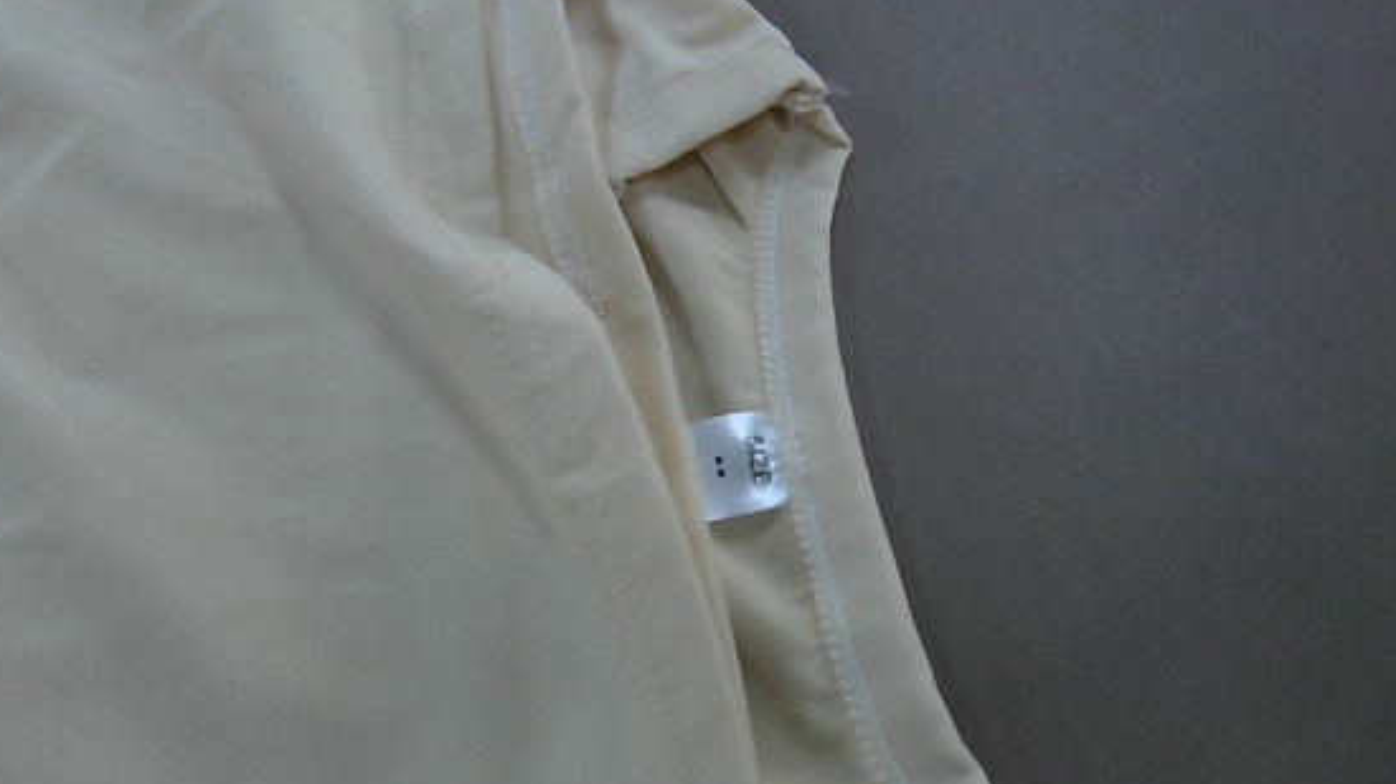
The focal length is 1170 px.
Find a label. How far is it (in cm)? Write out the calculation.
Location: (734, 447)
Opposite edges: (730, 415), (749, 513)
Span in the image = √((749 − 730)² + (513 − 415)²) = 100 px
Actual span ≈ 2.0 cm
Depth = focal length × actual span ÷ span in the image = 1170 × 2.0 ÷ 100 = 23.4 cm
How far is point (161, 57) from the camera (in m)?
0.288
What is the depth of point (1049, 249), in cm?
23.4
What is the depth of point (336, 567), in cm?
22.5
